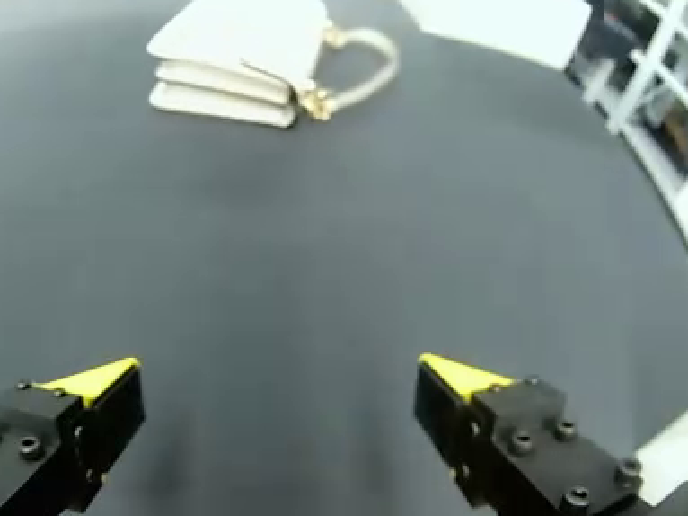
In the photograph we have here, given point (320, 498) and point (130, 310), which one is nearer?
point (320, 498)

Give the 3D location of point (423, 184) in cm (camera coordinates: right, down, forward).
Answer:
(6.6, -5.9, 30.8)

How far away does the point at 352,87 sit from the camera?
1.208ft

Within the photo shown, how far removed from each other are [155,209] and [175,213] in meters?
0.015

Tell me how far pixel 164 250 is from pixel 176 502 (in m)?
0.153

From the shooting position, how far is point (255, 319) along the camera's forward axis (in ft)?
0.705

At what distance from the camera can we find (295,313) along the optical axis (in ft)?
0.732

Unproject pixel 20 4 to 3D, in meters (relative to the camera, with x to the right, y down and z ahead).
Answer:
(-0.576, -0.464, 0.391)

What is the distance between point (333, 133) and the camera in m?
0.318

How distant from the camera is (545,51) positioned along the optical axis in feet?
1.788

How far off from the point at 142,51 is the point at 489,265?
1.359 ft

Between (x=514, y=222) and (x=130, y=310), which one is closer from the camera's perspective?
(x=130, y=310)

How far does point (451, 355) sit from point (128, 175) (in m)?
0.259

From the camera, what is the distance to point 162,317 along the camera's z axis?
0.657 feet

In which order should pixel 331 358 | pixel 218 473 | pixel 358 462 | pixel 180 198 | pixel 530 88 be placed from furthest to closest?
pixel 530 88 → pixel 180 198 → pixel 331 358 → pixel 358 462 → pixel 218 473

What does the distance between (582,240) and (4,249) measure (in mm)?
491

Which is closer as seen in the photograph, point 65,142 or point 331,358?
point 331,358

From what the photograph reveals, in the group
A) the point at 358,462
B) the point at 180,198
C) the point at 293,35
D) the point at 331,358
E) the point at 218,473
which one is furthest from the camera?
the point at 293,35

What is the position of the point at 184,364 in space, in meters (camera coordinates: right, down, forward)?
(-0.085, 0.060, 0.190)

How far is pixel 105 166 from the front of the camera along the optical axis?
246mm

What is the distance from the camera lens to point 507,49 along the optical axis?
1.781ft

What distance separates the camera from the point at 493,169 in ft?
1.129

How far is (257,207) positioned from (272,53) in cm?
13.6
